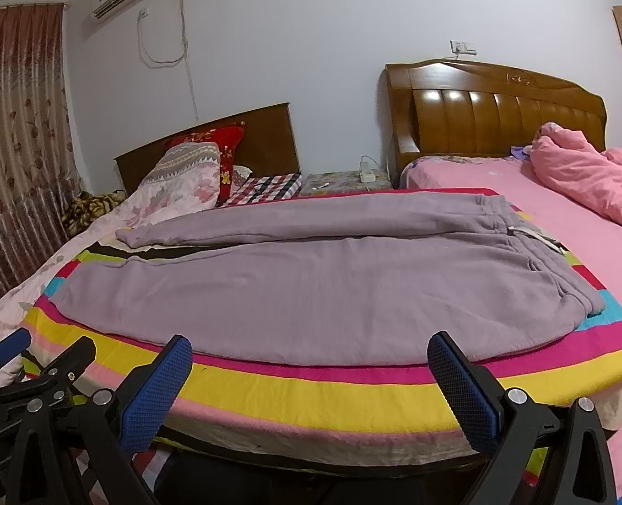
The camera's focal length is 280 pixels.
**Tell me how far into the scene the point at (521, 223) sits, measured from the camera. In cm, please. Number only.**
37

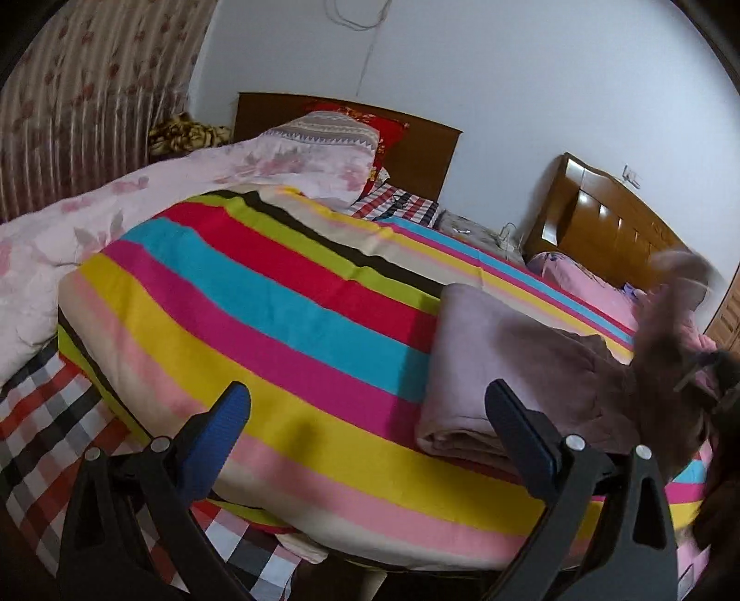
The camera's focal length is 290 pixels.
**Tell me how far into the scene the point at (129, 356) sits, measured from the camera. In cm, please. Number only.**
19

